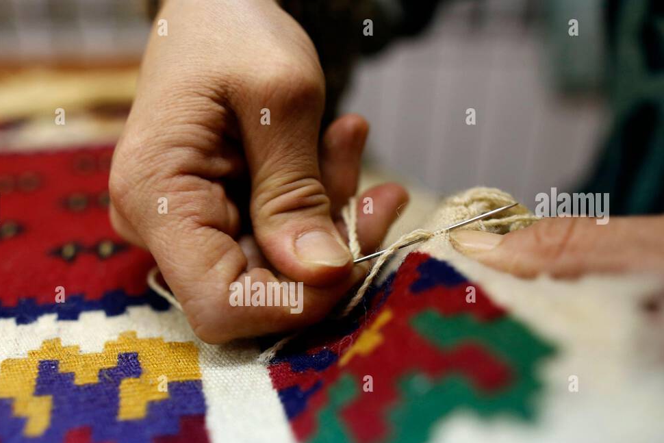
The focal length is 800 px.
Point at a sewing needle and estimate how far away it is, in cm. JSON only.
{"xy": [440, 231], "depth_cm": 22.2}
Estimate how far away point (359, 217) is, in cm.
24.9
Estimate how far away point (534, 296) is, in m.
0.188
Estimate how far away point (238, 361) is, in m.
0.226
